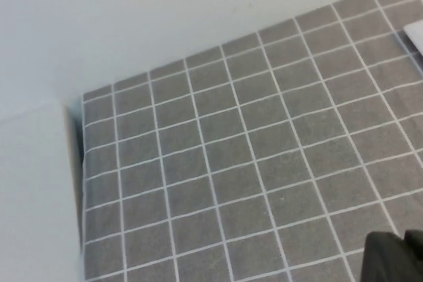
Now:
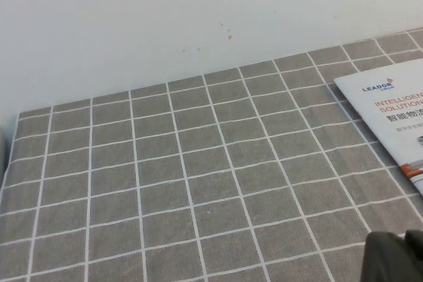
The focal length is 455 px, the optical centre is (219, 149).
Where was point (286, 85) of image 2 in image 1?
[350, 37]
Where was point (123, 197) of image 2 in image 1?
[197, 185]
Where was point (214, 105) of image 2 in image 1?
[273, 70]
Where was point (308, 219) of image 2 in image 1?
[385, 203]
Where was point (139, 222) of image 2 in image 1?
[216, 212]
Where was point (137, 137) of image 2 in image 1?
[200, 116]
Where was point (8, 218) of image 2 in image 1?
[96, 212]
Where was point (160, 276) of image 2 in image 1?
[244, 269]
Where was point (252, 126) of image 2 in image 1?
[317, 94]
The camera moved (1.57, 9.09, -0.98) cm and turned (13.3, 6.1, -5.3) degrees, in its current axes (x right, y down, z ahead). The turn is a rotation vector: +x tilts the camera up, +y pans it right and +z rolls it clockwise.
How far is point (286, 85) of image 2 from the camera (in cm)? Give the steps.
Match in image 1: (350, 37)
Lens distortion: small
Corrected for the turn = (350, 37) rotated by (-13.3, -6.1, 5.3) degrees = (301, 156)
Shift in y = 156 - 85 = 71 px
Pixels from centre = 156 - 149 = 7 px
Depth = (focal length * move down - pixels from centre * move ahead) / shift = (455 * 9.09 - 7 * (-0.98)) / 71 = (4135.95 - (-6.86)) / 71 = 4142.81 / 71 = 58.3 cm
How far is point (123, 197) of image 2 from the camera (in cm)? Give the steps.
Match in image 1: (197, 185)
Lens distortion: small
Corrected for the turn = (197, 185) rotated by (-13.3, -6.1, 5.3) degrees = (137, 292)
Shift in y = 292 - 197 = 95 px
Pixels from centre = 292 - 149 = 143 px
Depth = (focal length * move down - pixels from centre * move ahead) / shift = (455 * 9.09 - 143 * (-0.98)) / 95 = (4135.95 - (-140.14)) / 95 = 4276.09 / 95 = 45.0 cm
